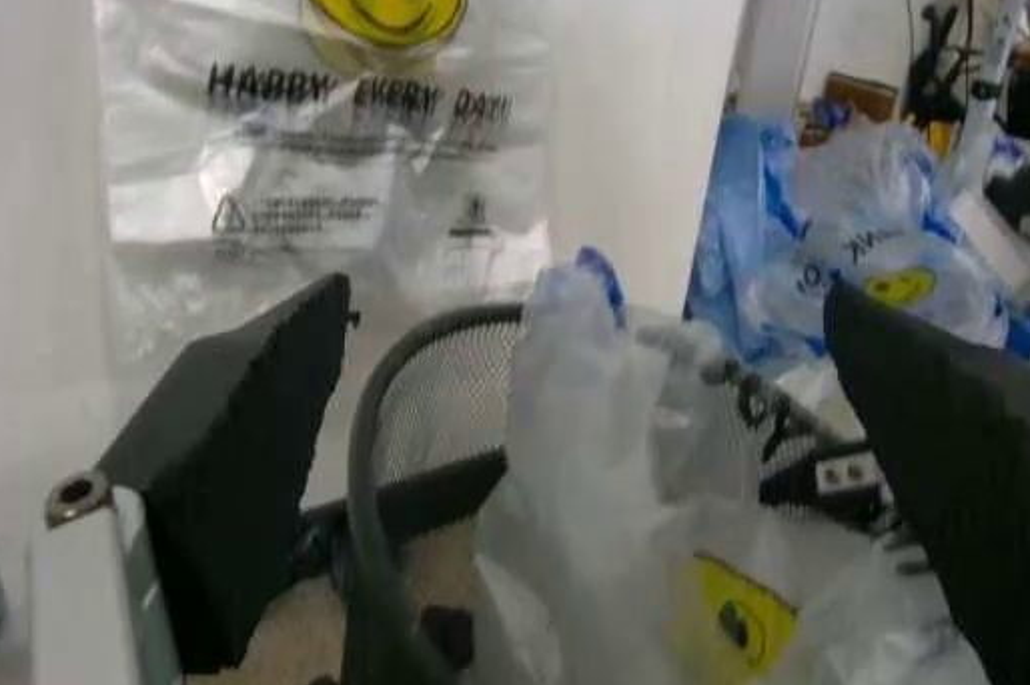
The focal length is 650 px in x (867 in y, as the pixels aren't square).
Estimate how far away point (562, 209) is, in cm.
65.5
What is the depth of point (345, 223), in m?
0.43
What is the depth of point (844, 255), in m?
0.92
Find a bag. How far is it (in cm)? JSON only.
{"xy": [321, 41], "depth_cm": 40.4}
